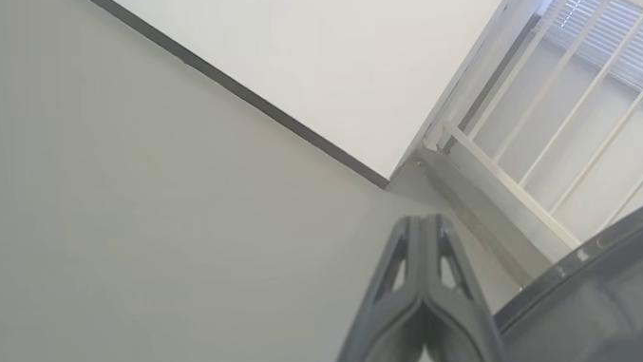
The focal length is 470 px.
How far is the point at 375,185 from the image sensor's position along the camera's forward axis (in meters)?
1.588

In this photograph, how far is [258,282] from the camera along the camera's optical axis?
95.4 centimetres

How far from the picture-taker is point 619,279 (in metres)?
0.182

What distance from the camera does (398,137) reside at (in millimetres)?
1446

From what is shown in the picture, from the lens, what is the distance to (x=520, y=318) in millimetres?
189

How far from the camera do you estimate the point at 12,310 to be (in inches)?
27.43

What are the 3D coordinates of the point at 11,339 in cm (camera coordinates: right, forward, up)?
(-36.5, 66.2, -18.9)

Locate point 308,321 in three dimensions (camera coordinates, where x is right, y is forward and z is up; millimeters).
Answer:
(-20, 916, -260)

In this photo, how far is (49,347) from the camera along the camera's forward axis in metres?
0.676

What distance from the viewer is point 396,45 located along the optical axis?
1.354 m

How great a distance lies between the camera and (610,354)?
7.01 inches
